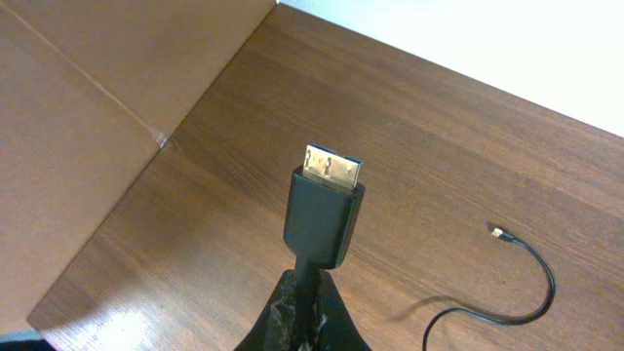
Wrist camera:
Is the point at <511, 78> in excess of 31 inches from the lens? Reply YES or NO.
NO
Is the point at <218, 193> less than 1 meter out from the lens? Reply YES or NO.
YES
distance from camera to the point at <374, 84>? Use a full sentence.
Relative to the camera, the point at <374, 84> sits at a depth of 639 millimeters.
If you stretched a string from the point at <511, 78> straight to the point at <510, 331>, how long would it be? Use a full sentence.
The real-world distance between the point at <511, 78> and the point at <510, 331> is approximately 431 millimeters.
